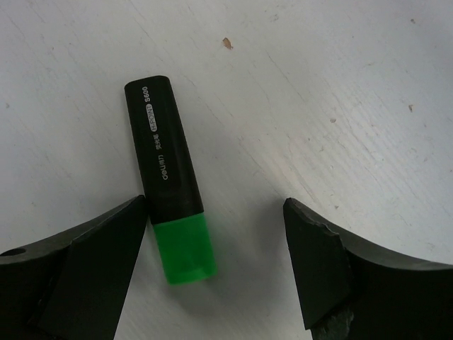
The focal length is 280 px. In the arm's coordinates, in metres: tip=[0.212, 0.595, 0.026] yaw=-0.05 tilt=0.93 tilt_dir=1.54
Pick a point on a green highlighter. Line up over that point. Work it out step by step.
Green highlighter: at (170, 212)
Where the gripper would land: (215, 204)
Gap right in the image ≈ -0.021 m
Gap up in the image ≈ -0.003 m
Image right, in the arm's axes = (cos(yaw), sin(yaw)) = (cos(-0.05), sin(-0.05)) = (0.999, -0.050)
Image up, in the arm's axes = (-sin(yaw), cos(yaw)) = (0.050, 0.999)
Move = gap right · image right + gap up · image up = -0.021 · (0.999, -0.050) + (-0.003) · (0.050, 0.999) = (-0.021, -0.002) m
New position = tip + move = (0.212, 0.595) + (-0.021, -0.002) = (0.191, 0.593) m
Length of the move = √((-0.021)² + (-0.002)²) = 0.021 m
Already lined up (within 0.02 m)? 0.021 ≥ 0.02, so no
